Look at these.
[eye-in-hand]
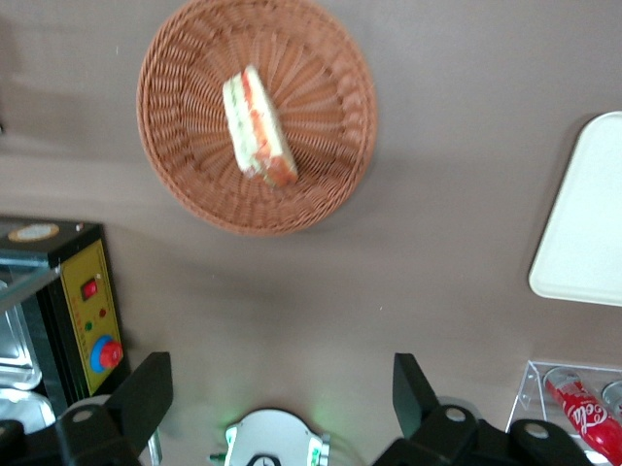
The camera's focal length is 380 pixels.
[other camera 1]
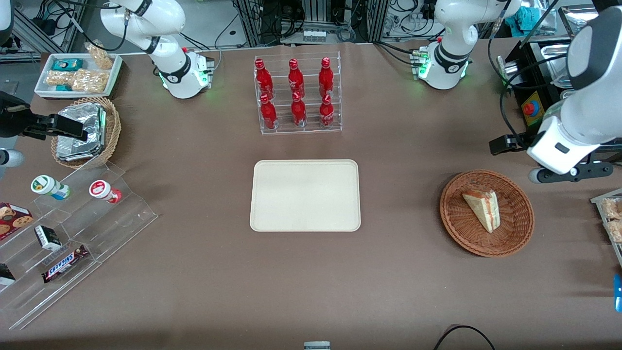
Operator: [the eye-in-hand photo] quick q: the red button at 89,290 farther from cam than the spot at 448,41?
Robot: Yes.
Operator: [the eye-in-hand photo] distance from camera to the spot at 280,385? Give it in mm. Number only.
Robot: 686
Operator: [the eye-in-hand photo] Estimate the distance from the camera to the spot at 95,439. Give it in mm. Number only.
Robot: 95
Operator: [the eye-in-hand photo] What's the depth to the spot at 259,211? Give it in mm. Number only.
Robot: 531
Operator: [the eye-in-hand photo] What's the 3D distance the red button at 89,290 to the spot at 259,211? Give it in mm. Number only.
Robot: 287
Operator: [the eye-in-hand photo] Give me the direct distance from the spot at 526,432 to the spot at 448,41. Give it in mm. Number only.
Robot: 471
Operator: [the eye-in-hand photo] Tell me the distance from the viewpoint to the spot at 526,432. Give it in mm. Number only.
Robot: 95
